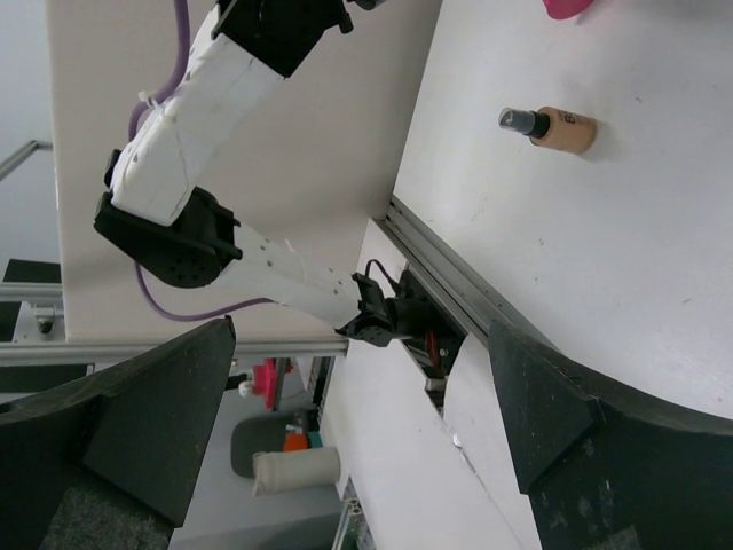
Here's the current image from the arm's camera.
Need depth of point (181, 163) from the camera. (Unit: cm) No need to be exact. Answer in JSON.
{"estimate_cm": 36}
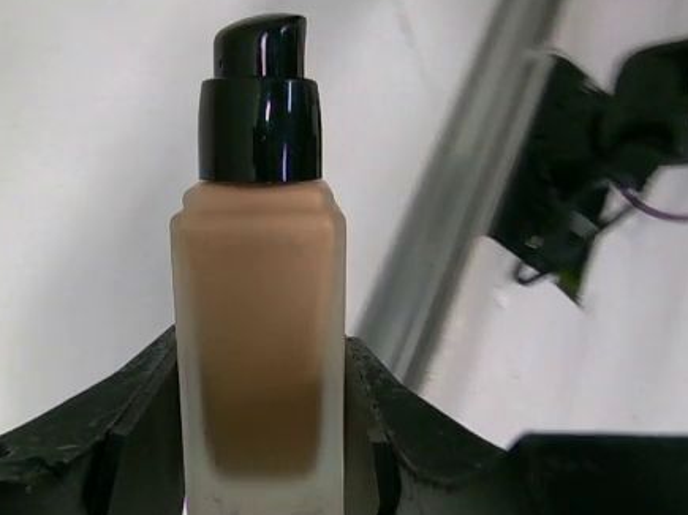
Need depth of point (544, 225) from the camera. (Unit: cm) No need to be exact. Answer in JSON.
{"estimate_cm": 54}
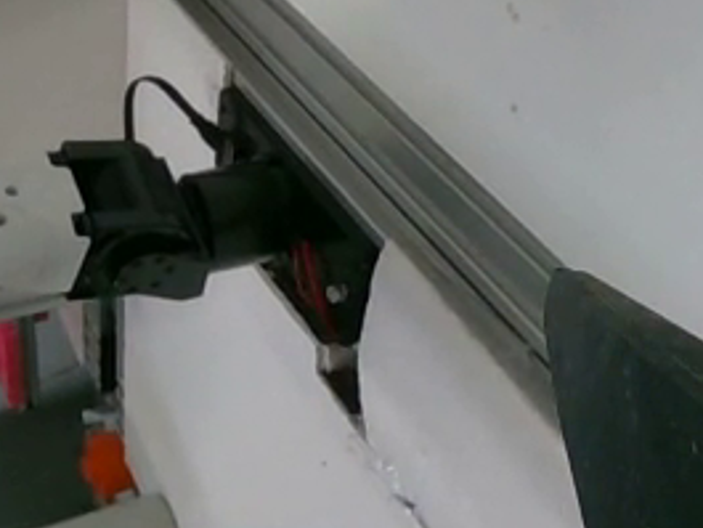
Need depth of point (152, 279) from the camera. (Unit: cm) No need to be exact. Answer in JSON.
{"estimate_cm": 58}
